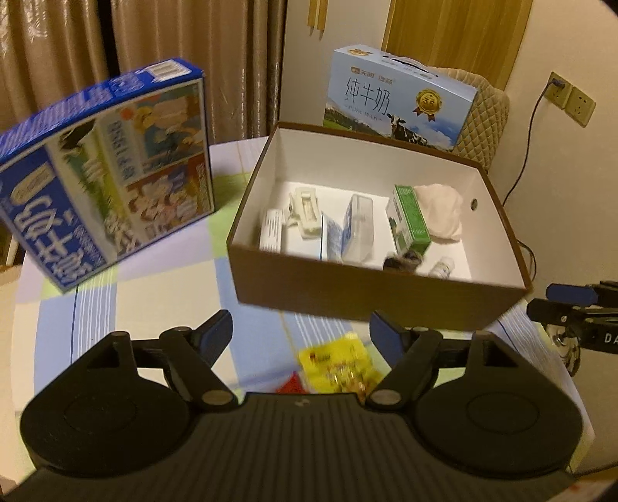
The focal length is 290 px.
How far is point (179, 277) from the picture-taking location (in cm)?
35.9

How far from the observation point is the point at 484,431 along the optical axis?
4.2cm

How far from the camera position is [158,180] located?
0.323m

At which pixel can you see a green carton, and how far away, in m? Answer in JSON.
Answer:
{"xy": [410, 220], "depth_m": 0.381}

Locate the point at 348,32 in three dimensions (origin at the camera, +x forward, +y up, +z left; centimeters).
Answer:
(61.4, 57.2, -12.8)

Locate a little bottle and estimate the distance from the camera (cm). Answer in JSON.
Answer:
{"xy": [442, 267], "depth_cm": 39.0}

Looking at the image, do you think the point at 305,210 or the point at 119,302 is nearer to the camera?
the point at 119,302

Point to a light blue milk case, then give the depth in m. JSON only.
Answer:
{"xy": [398, 97], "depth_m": 0.450}

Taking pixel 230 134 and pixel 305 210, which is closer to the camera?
pixel 305 210

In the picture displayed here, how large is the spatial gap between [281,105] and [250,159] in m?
0.979

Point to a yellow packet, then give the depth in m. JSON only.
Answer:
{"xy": [336, 363], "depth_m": 0.305}

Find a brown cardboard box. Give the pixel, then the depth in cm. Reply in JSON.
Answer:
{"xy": [348, 294], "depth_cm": 28.8}

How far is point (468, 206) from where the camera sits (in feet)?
1.410

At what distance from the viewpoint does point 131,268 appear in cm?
35.7

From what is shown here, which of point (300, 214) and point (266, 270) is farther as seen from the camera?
point (300, 214)

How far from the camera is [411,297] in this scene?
0.915ft

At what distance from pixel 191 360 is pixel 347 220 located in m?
0.366

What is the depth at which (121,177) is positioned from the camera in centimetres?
28.0

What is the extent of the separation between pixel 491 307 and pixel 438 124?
32.7cm

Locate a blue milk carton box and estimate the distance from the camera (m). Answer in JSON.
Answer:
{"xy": [104, 174], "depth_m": 0.261}

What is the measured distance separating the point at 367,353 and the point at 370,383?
0.041m

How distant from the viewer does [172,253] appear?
381 mm

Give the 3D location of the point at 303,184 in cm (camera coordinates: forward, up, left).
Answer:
(49.4, 10.5, -0.2)
